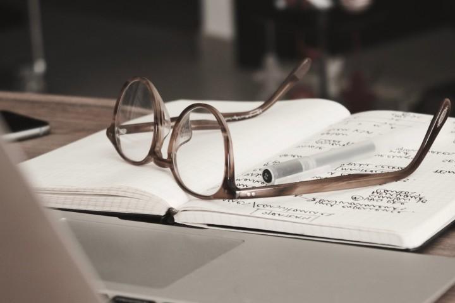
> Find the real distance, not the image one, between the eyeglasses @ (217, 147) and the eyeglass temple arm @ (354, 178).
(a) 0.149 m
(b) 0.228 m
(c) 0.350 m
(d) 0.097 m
(d)
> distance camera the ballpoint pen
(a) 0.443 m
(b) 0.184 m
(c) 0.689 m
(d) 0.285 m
(c)
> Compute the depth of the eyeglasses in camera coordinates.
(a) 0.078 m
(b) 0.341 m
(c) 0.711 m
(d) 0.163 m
(c)
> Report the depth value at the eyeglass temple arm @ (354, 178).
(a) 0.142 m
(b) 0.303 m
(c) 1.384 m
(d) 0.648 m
(d)
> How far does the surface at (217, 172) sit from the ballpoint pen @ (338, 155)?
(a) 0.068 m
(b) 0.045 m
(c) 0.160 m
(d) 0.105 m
(a)
